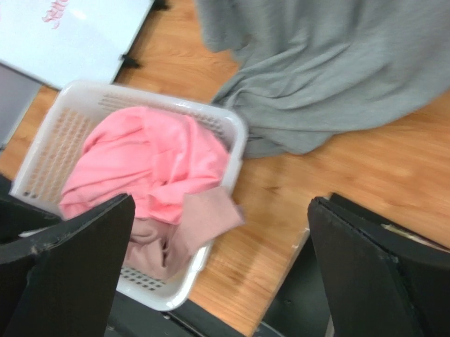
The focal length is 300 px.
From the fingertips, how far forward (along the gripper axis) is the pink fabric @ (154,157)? That'd be 19.8 cm.
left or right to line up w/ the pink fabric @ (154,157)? Left, I think.
